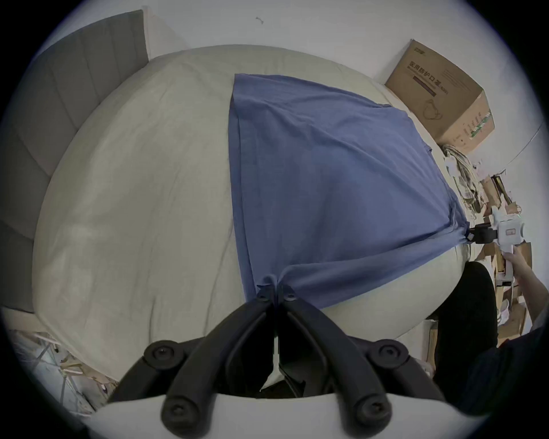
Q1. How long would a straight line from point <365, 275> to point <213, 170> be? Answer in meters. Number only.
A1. 0.226

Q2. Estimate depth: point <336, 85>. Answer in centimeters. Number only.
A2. 38.0

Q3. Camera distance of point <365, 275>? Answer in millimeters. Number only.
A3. 174

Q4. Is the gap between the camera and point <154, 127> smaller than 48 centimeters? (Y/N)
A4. Y

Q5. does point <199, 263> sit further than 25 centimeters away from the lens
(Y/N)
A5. N

